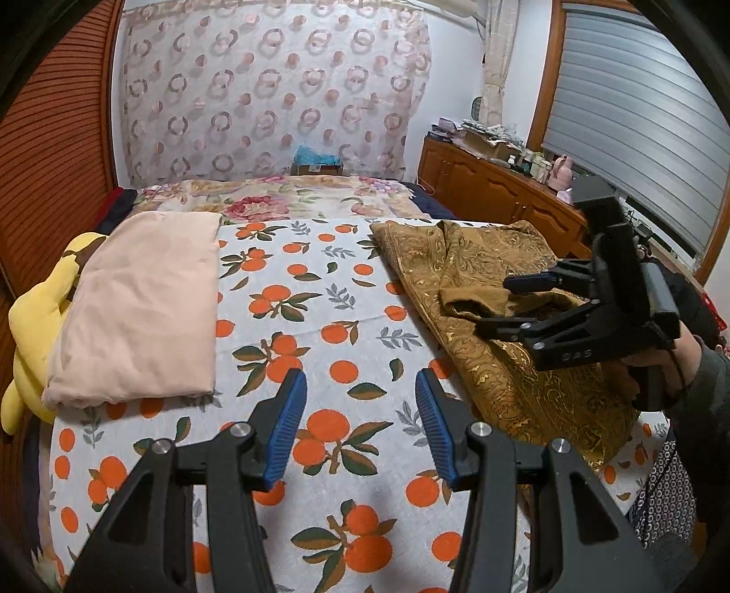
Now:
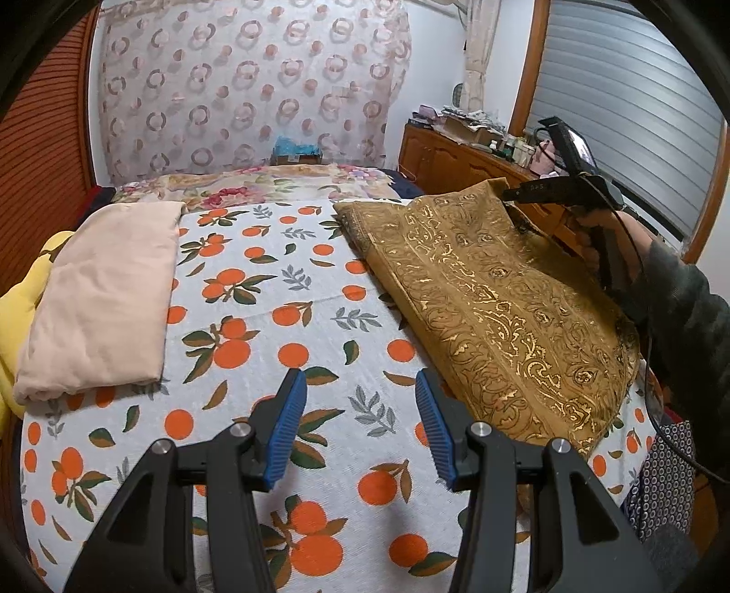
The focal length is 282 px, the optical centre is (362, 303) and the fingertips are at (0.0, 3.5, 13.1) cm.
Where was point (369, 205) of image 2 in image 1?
[403, 227]
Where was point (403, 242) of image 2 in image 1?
[429, 272]
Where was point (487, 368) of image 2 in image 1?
[505, 397]
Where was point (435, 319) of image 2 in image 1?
[459, 351]
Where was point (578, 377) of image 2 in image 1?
[592, 404]
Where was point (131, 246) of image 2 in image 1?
[170, 257]
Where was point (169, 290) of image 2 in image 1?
[214, 304]
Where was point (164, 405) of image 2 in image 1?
[217, 417]
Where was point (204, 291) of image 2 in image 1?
[251, 306]
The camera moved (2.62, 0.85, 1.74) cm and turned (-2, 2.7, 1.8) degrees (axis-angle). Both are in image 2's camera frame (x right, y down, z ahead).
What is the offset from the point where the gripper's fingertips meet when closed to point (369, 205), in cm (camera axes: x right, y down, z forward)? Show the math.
Match in image 1: (403, 227)
Lens distortion: too large to triangulate
Depth by eye ~ 33.5 cm
Right of the camera ~ 0.9 cm
Down from the camera ~ -12.1 cm
Offset = (right, down, depth) - fingertips = (0.9, -12.1, 33.5) - (0.0, 3.5, 13.1) = (0.9, -15.6, 20.4) cm
Is that point where the fingertips would close? no
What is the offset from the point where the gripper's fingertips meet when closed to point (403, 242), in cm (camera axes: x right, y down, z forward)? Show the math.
Match in image 1: (429, 272)
Lens distortion: too large to triangulate
Depth by eye ~ 29.0 cm
Right of the camera ~ 4.3 cm
Down from the camera ~ -6.4 cm
Offset = (right, down, depth) - fingertips = (4.3, -6.4, 29.0) - (0.0, 3.5, 13.1) = (4.3, -9.9, 15.9) cm
Is that point where the fingertips would close? no
